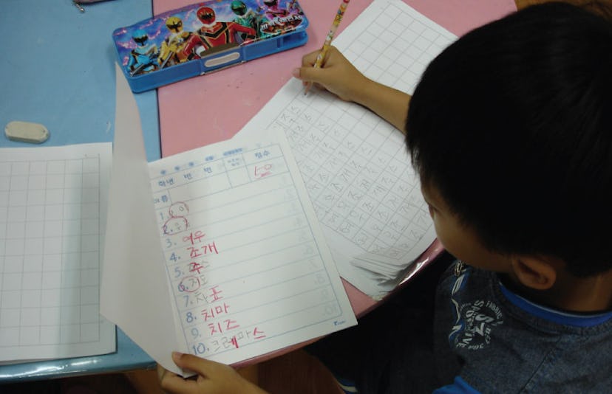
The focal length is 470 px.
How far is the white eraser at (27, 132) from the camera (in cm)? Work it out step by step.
Endpoints: (4, 129), (49, 134)
True span ~ 6.7 cm
Span in the image = sqrt((49 - 4)**2 + (134 - 129)**2) = 45 px
Distance = focal length * true span / span in the image = 470 * 6.7 / 45 = 70.0 cm
